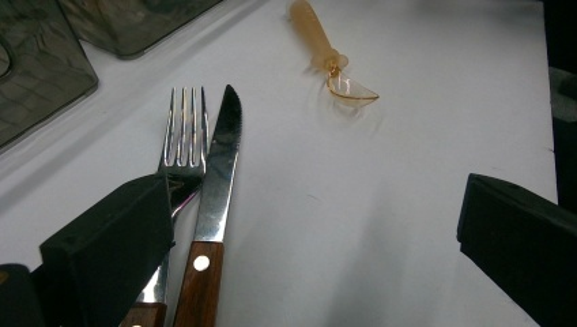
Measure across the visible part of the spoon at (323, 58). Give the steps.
True size ≈ 1.9 cm
Endpoints: (313, 66), (335, 50)
Apparent size = √((335 - 313)² + (66 - 50)²) = 27 px
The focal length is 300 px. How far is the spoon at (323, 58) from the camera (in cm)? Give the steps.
Depth = focal length · true size / apparent size = 300 · 1.9 / 27 = 21.1 cm
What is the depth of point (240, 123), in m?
0.167
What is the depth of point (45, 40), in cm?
14.4
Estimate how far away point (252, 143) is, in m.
0.163
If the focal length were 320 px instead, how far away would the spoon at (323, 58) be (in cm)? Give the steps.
Depth = focal length · true size / apparent size = 320 · 1.9 / 27 = 22.5 cm
